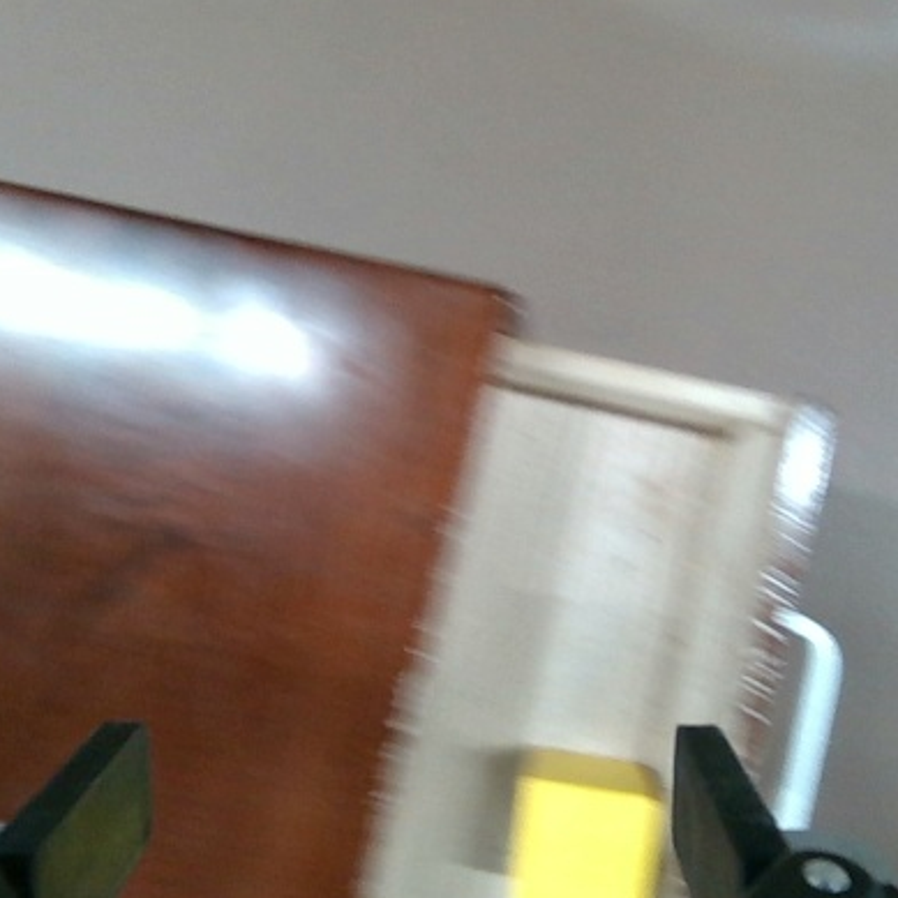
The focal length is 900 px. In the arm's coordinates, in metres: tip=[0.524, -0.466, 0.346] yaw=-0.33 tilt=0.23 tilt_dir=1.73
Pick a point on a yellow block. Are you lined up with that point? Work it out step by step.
Yellow block: pixel (589, 813)
Where the gripper would land: (504, 635)
Gap right in the picture ≈ 0.035 m
Gap up in the picture ≈ -0.064 m
Picture right, in the arm's axes = (cos(yaw), sin(yaw)) = (cos(-0.33), sin(-0.33)) = (0.946, -0.324)
Picture up, in the arm's axes = (-sin(yaw), cos(yaw)) = (0.324, 0.946)
Move = gap right × picture right + gap up × picture up = 0.035 × (0.946, -0.324) + (-0.064) × (0.324, 0.946) = (0.012, -0.072) m
New position = tip + move = (0.524, -0.466) + (0.012, -0.072) = (0.536, -0.538) m
Length of the move = √(0.012² + (-0.072)²) = 0.073 m
Lined up (within 0.02 m)? 0.073 ≥ 0.02, so no
